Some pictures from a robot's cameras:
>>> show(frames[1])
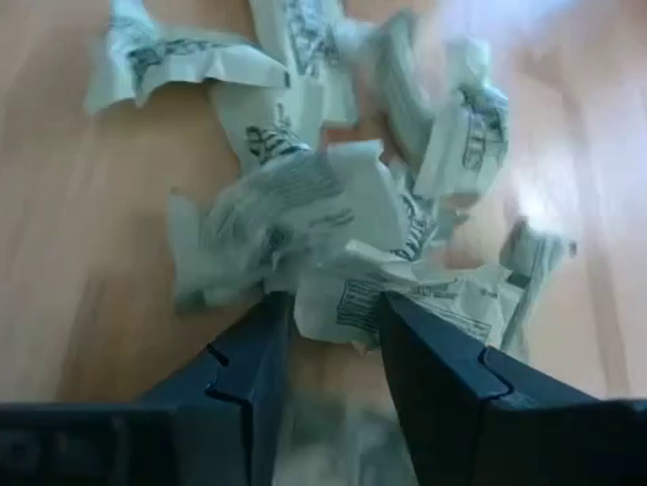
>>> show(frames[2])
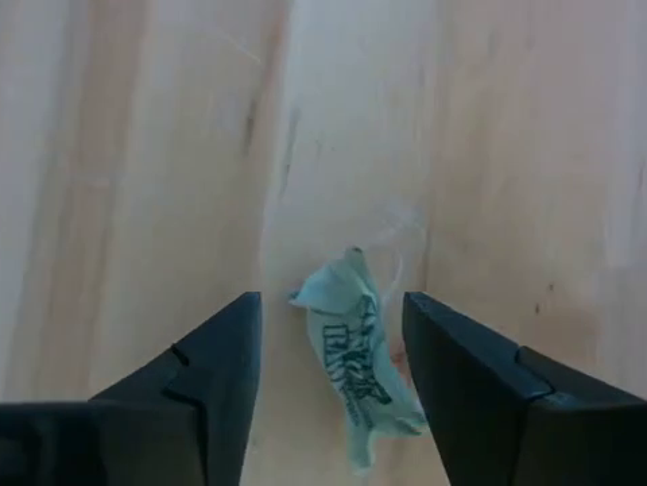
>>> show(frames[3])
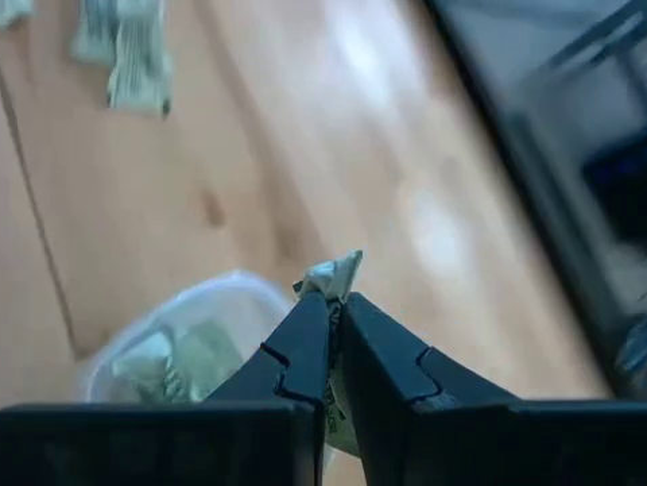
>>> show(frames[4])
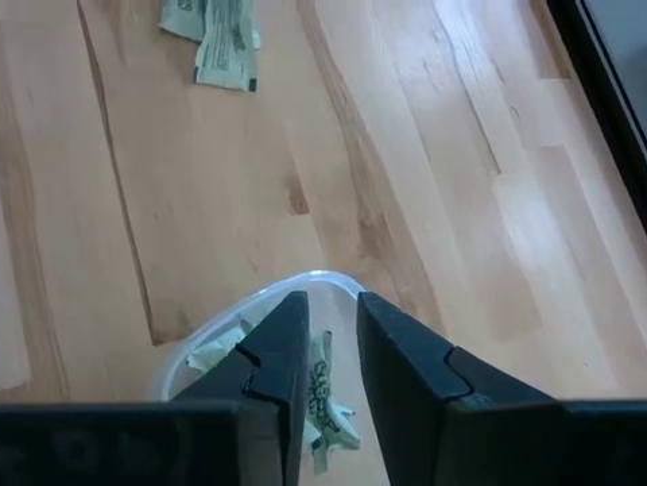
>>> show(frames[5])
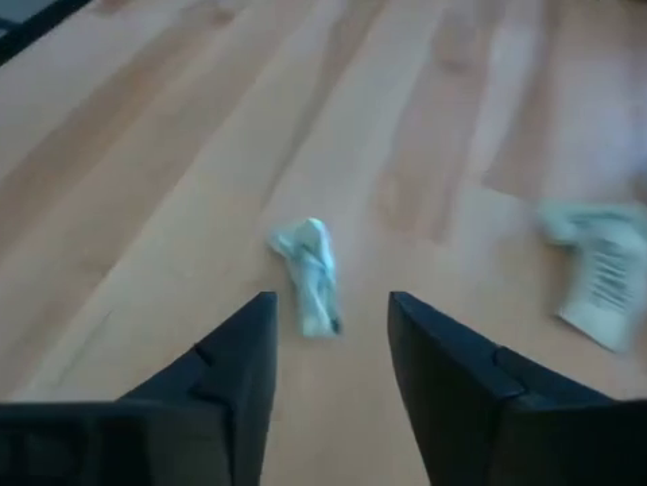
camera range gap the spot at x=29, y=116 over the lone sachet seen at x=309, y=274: 0.046 m
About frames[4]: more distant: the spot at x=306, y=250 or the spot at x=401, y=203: the spot at x=401, y=203
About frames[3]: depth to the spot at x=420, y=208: 0.323 m
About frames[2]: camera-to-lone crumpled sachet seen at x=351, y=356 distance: 0.111 m
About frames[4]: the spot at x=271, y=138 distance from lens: 0.226 m
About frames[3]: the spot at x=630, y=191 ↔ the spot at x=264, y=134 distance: 2.526 m
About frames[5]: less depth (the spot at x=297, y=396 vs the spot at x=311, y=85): the spot at x=297, y=396
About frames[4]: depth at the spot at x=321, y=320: 0.209 m
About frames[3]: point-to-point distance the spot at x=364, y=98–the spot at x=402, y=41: 0.094 m
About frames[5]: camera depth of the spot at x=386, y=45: 0.307 m
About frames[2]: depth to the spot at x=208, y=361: 0.069 m
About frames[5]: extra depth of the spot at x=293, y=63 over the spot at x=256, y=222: 0.075 m
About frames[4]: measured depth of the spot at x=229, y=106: 0.220 m
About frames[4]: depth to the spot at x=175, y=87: 0.210 m
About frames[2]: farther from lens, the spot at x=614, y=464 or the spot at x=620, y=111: the spot at x=620, y=111
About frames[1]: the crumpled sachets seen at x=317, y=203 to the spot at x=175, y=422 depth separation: 0.067 m
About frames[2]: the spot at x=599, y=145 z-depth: 0.118 m
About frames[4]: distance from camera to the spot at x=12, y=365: 0.153 m
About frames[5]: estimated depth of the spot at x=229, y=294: 0.185 m
